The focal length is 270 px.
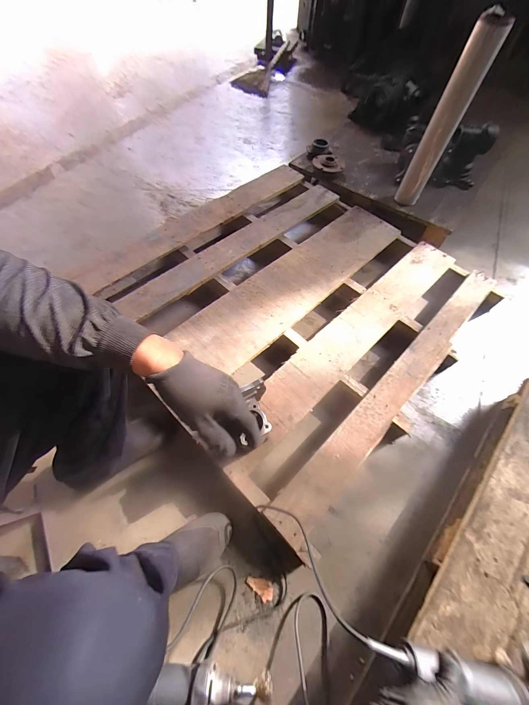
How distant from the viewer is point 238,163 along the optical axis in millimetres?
1758

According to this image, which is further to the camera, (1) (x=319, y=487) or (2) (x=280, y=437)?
(2) (x=280, y=437)

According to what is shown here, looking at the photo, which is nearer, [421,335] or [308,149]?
[421,335]

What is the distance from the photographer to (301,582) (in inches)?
24.01

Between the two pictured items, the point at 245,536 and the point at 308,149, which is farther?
the point at 308,149

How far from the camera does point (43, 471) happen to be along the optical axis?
69.0 cm

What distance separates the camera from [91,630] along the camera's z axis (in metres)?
0.212

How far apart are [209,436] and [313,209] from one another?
1.204 metres

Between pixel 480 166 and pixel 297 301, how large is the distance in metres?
1.068

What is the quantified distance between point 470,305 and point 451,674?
0.905 metres

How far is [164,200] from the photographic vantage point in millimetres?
1515

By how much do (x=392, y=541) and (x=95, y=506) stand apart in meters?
0.734

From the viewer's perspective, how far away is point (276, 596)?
599 millimetres

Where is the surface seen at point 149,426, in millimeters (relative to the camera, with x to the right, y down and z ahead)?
(-318, 205, 759)

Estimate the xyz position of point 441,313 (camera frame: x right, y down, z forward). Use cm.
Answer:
(57.8, -12.8, 89.2)

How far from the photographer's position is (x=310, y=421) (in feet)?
2.657

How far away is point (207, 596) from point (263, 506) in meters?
0.230

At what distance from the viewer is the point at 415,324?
89.6cm

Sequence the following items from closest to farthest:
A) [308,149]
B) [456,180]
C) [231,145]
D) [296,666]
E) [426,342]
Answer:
[296,666], [426,342], [456,180], [308,149], [231,145]

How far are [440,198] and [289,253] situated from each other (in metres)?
0.788

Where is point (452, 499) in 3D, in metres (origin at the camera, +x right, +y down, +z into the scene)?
(0.481, 0.376, 0.699)

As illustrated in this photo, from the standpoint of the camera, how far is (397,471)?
0.717 meters

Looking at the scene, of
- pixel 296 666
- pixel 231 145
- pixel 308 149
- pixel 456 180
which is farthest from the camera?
pixel 231 145
